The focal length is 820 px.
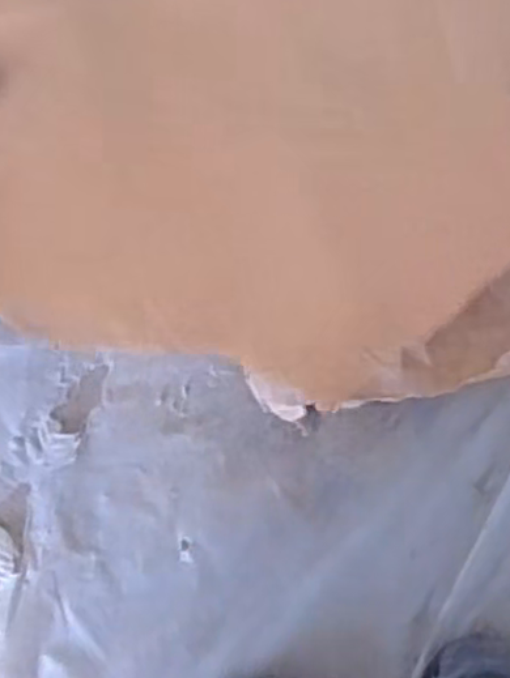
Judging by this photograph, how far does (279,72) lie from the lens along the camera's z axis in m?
0.459

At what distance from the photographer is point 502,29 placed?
46.4 centimetres

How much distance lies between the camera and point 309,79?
0.459 m

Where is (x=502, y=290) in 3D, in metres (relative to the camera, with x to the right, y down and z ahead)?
(0.162, -0.032, 0.524)

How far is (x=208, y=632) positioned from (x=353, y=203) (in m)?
0.288

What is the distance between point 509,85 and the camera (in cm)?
45.6

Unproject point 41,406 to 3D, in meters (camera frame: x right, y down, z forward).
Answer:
(-0.136, 0.041, 0.553)

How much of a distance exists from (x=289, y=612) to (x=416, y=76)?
344mm

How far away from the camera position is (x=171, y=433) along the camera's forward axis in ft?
1.808

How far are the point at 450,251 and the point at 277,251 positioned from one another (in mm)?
90

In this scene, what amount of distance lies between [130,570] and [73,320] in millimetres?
210

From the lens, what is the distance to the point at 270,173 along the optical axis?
0.442 meters

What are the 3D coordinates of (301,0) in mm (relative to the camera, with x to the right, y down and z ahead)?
(28, -203, 474)

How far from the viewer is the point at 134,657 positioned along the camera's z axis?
546mm

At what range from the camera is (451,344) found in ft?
1.711

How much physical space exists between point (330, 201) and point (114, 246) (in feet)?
0.380

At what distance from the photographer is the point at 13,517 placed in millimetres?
551
